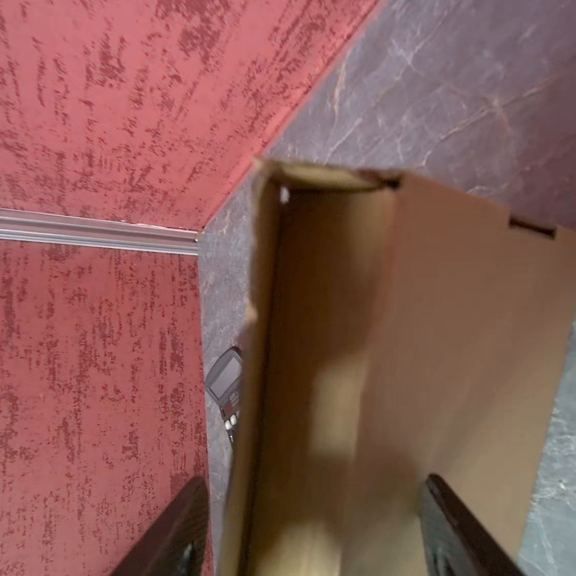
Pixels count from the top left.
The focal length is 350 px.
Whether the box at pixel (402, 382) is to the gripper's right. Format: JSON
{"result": true}
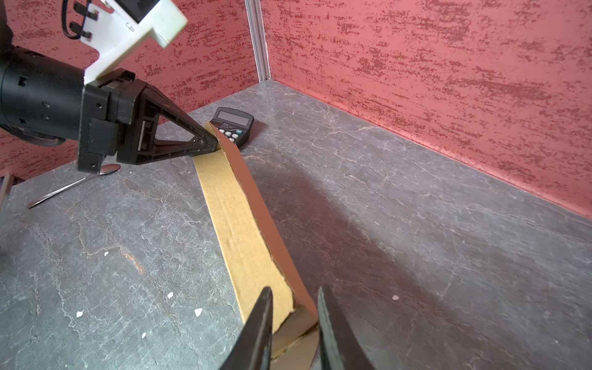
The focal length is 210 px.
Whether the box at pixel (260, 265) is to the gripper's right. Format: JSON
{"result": false}
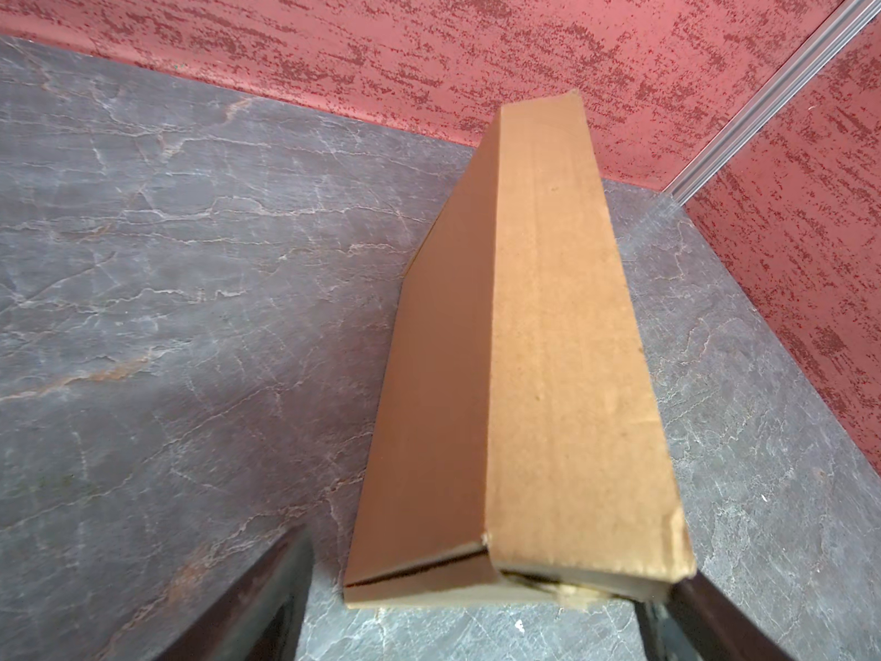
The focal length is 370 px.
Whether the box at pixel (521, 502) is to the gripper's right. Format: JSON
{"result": true}
